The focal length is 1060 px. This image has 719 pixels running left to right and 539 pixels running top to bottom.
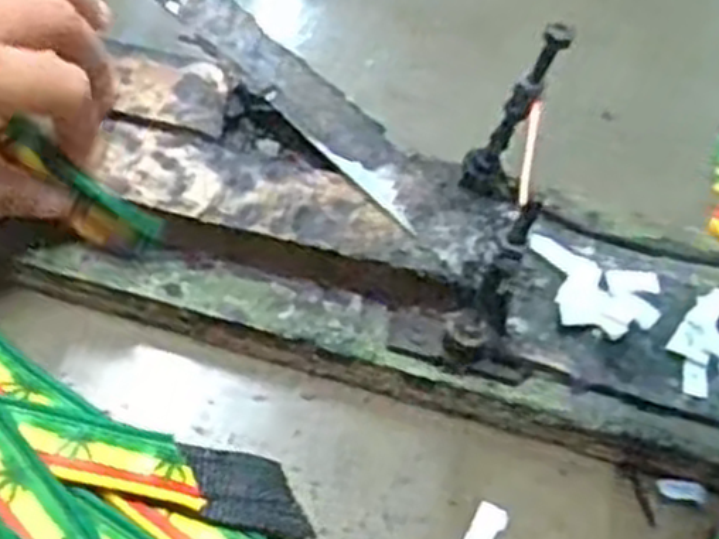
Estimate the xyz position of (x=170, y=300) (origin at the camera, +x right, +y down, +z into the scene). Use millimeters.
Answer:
(-69, 11, 386)

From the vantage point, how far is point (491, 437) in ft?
1.308

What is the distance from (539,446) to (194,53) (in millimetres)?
200

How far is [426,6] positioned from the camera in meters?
0.545

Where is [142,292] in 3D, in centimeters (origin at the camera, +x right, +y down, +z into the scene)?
(-8.0, 0.8, 38.6)

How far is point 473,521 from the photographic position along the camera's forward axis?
37.7 centimetres

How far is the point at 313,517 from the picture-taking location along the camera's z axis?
0.366 meters

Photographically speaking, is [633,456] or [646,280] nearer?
[633,456]

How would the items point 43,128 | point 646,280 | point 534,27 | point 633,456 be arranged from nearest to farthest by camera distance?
point 43,128 → point 633,456 → point 646,280 → point 534,27

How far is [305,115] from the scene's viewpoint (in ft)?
1.362

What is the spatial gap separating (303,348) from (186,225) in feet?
0.204

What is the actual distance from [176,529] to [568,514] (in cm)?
14.3

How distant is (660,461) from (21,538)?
22.6 cm

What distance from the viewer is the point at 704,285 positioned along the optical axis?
17.43 inches

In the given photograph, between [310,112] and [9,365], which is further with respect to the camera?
[310,112]

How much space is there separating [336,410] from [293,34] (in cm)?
19.4

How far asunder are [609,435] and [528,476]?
31mm

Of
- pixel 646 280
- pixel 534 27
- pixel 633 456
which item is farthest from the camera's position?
pixel 534 27

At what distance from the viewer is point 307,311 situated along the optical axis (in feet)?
1.297

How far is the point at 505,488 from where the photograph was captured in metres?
0.388

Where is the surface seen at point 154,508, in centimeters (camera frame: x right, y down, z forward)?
(-6.6, 7.8, 33.6)

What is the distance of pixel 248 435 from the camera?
1.245 feet
